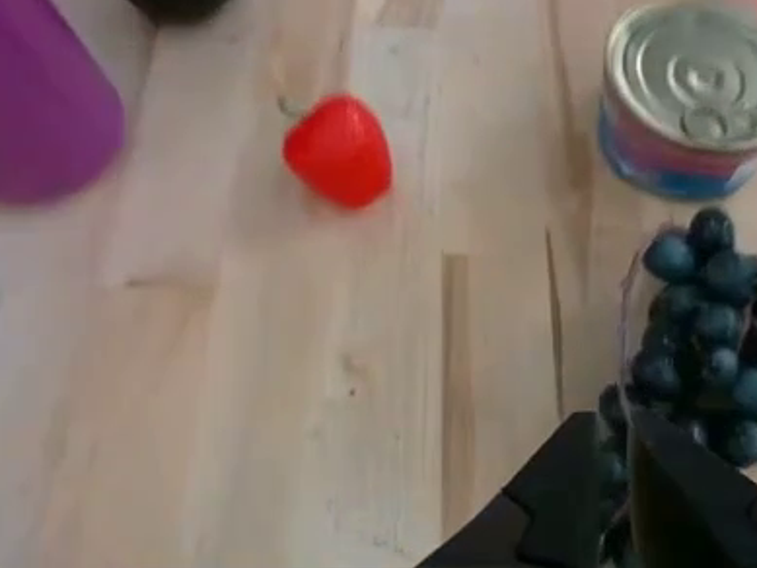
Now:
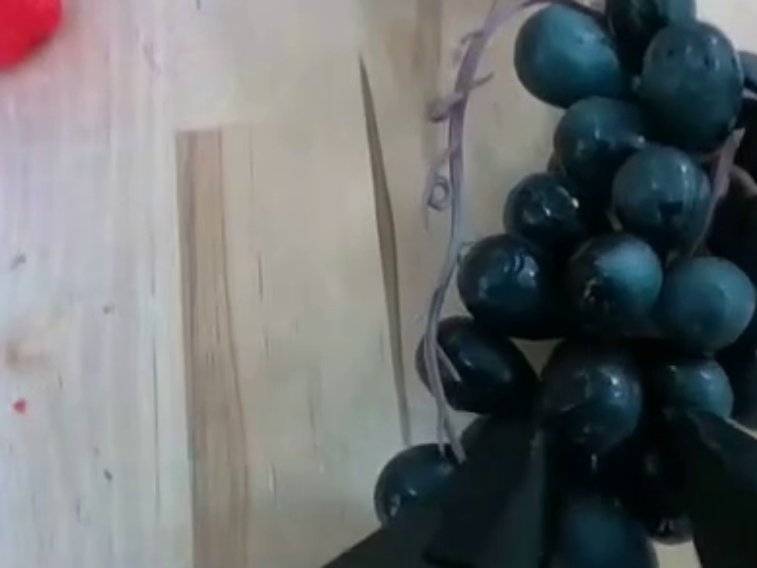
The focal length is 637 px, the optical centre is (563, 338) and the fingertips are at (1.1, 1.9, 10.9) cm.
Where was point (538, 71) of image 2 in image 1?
[657, 265]
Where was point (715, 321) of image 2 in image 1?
[756, 398]
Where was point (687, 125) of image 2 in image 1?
[736, 294]
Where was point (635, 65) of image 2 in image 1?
[702, 263]
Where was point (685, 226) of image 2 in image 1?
[733, 341]
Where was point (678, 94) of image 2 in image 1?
[725, 284]
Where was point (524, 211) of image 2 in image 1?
[653, 338]
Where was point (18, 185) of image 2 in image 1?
[357, 272]
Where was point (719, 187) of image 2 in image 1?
[745, 326]
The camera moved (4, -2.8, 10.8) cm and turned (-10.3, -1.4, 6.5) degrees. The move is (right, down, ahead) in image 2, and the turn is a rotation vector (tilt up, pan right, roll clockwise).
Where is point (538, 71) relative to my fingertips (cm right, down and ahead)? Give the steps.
Same point in image 1: (657, 265)
Lens distortion: small
Without the rotation = (657, 265) rotated by (10.3, 1.4, -6.5) degrees = (661, 133)
Shift in x = 661 - 538 = 123 px
Pixels from centre = 661 - 563 = 98 px
Depth = (focal length * move right - pixels from centre * move ahead) / shift = (637 * 4 - 98 * 10.8) / 123 = (2548 - 1058.4) / 123 = 1489.6 / 123 = 12.1 cm
Right of the camera = (x - centre x) * depth / focal length = (538 - 563) * 12.1 / 637 = -0.5 cm
Down from the camera = (y - centre y) * depth / focal length = (71 - 338) * 12.1 / 637 = -5.1 cm
From the fingertips = (right, down, depth) - fingertips = (-0.5, -5.1, 12.1) - (1.1, 1.9, 10.9) = (-1.6, -7.0, 1.2) cm
Is that point where the fingertips would close? no
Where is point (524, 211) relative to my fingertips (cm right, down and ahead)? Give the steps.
Same point in image 1: (653, 338)
Lens distortion: small
Without the rotation = (653, 338) rotated by (10.3, 1.4, -6.5) degrees = (664, 211)
Shift in x = 664 - 524 = 140 px
Pixels from centre = 664 - 563 = 101 px
Depth = (focal length * move right - pixels from centre * move ahead) / shift = (637 * 4 - 101 * 10.8) / 140 = (2548 - 1090.8) / 140 = 1457.2 / 140 = 10.4 cm
Right of the camera = (x - centre x) * depth / focal length = (524 - 563) * 10.4 / 637 = -0.6 cm
Down from the camera = (y - centre y) * depth / focal length = (211 - 338) * 10.4 / 637 = -2.1 cm
From the fingertips = (right, down, depth) - fingertips = (-0.6, -2.1, 10.4) - (1.1, 1.9, 10.9) = (-1.7, -4.0, -0.5) cm
Is that point where the fingertips would close? no
